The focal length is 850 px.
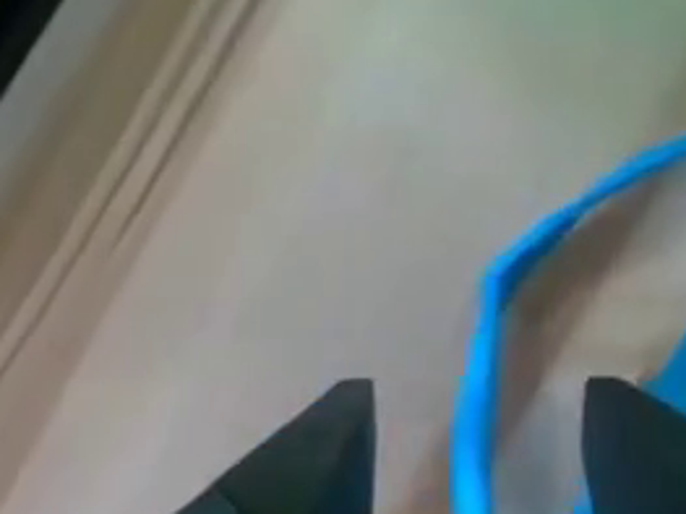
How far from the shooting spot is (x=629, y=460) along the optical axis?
0.085 meters

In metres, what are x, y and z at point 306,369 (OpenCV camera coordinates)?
(-0.005, 0.016, 0.122)

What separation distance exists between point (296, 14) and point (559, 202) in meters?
0.049

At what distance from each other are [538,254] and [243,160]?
46 millimetres

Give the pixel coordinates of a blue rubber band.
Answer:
(669, 157)

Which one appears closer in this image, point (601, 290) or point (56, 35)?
point (601, 290)

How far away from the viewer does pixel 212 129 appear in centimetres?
13.0

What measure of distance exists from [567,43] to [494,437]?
5.7 centimetres

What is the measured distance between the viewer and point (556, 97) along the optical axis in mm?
120

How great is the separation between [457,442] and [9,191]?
3.10 inches

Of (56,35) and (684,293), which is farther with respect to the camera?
(56,35)

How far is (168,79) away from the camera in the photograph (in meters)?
0.133

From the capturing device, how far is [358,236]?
0.123 m

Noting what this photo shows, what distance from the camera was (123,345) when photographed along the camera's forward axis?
0.128 metres

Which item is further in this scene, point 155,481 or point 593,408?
point 155,481

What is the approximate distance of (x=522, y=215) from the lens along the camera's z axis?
118 millimetres

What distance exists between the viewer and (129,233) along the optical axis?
13.0 cm

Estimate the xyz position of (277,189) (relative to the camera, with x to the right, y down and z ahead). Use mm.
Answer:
(-9, -10, 127)
